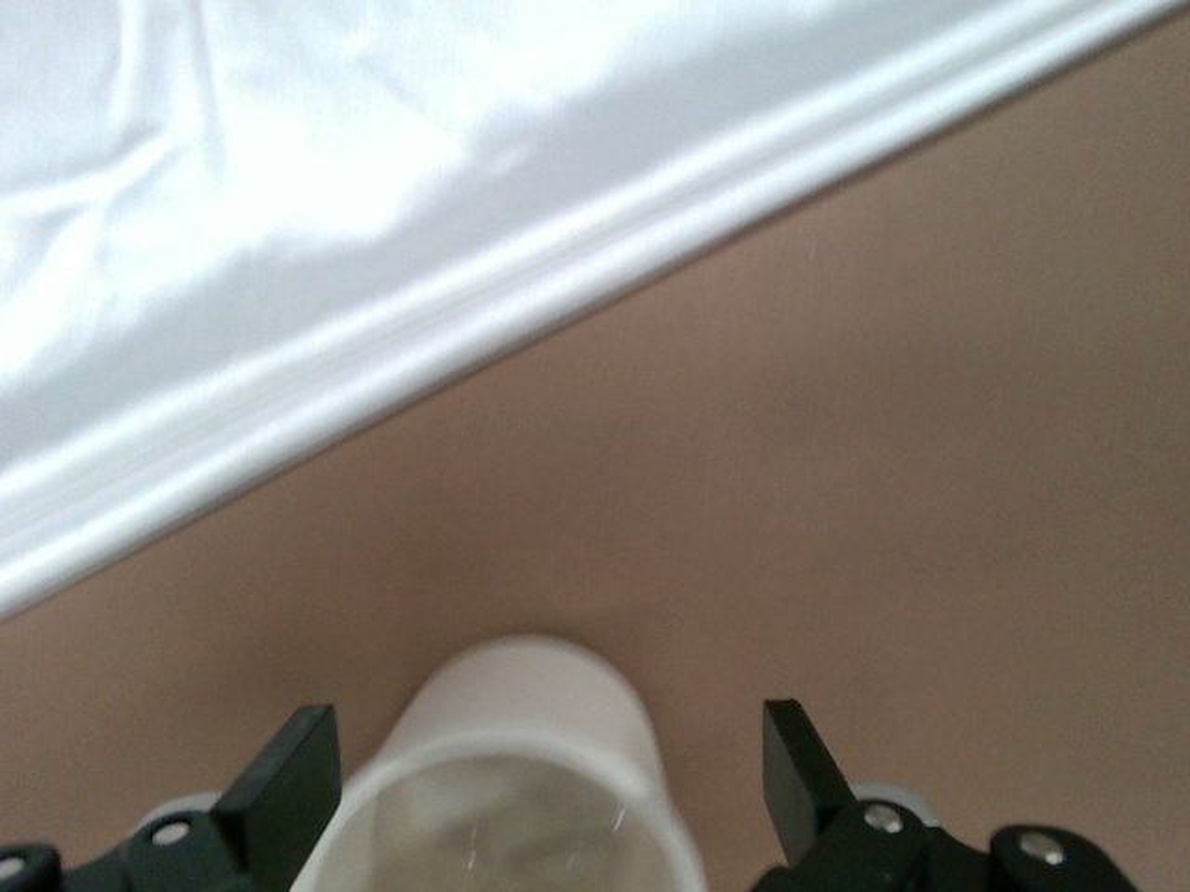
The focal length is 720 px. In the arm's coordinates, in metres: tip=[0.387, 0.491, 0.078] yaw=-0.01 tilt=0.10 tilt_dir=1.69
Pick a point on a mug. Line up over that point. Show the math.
Mug: pixel (512, 781)
Spot straight below the gripper: (569, 615)
Gap right in the picture ~ -0.018 m
Gap up in the picture ~ -0.051 m
Picture right, in the arm's axes = (cos(yaw), sin(yaw)) = (cos(-0.01), sin(-0.01)) = (1.000, -0.010)
Picture up, in the arm's axes = (-sin(yaw), cos(yaw)) = (0.010, 1.000)
Move = gap right * picture right + gap up * picture up = -0.018 * (1.000, -0.010) + (-0.051) * (0.010, 1.000) = (-0.019, -0.051) m
New position = tip + move = (0.387, 0.491) + (-0.019, -0.051) = (0.368, 0.440) m
Length of the move = sqrt((-0.019)**2 + (-0.051)**2) = 0.054 m
Lined up already (within 0.02 m)? 0.054 >= 0.02, so no
